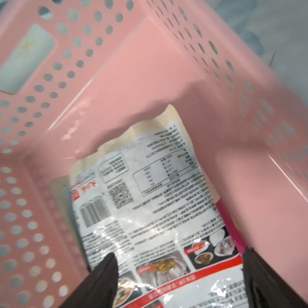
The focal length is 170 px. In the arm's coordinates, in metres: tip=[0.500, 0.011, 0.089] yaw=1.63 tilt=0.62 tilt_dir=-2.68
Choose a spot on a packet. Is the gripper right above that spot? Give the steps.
Packet: at (154, 191)
Where the gripper would land: (194, 230)
Gap right in the picture ≈ -0.033 m
Gap up in the picture ≈ 0.030 m
Picture right, in the arm's axes = (cos(yaw), sin(yaw)) = (cos(1.63), sin(1.63)) = (-0.059, 0.998)
Picture up, in the arm's axes = (-sin(yaw), cos(yaw)) = (-0.998, -0.059)
Move = gap right × picture right + gap up × picture up = -0.033 × (-0.059, 0.998) + 0.030 × (-0.998, -0.059) = (-0.028, -0.035) m
New position = tip + move = (0.500, 0.011) + (-0.028, -0.035) = (0.472, -0.024) m
Length of the move = √((-0.028)² + (-0.035)²) = 0.045 m
Lined up (within 0.02 m)? 0.045 ≥ 0.02, so no
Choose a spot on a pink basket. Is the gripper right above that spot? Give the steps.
Pink basket: at (7, 213)
Where the gripper would land: (194, 230)
Gap right in the picture ≈ -0.198 m
Gap up in the picture ≈ 0.004 m
Picture right, in the arm's axes = (cos(yaw), sin(yaw)) = (cos(1.63), sin(1.63)) = (-0.059, 0.998)
Picture up, in the arm's axes = (-sin(yaw), cos(yaw)) = (-0.998, -0.059)
Move = gap right × picture right + gap up × picture up = -0.198 × (-0.059, 0.998) + 0.004 × (-0.998, -0.059) = (0.008, -0.198) m
New position = tip + move = (0.500, 0.011) + (0.008, -0.198) = (0.508, -0.187) m
Length of the move = √(0.008² + (-0.198)²) = 0.198 m
Lined up (within 0.02 m)? 0.198 ≥ 0.02, so no
